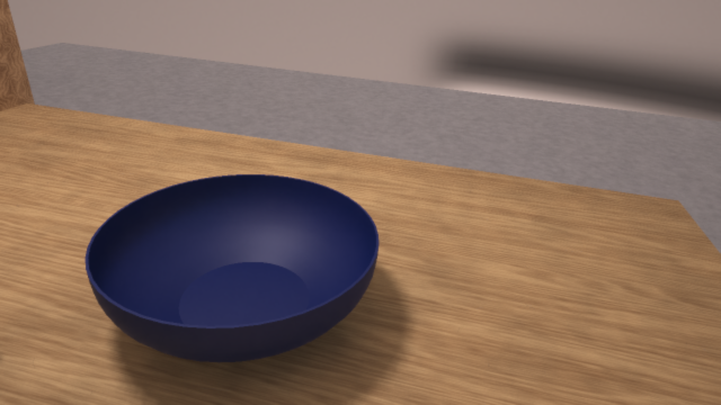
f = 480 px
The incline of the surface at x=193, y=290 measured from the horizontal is 1 deg.
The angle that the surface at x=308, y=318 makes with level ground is 89 deg.
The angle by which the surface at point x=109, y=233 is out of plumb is 4 deg.
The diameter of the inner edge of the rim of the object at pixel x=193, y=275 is 18 cm.
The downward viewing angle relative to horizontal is 28 deg.
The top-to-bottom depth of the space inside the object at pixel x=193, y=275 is 6 cm.
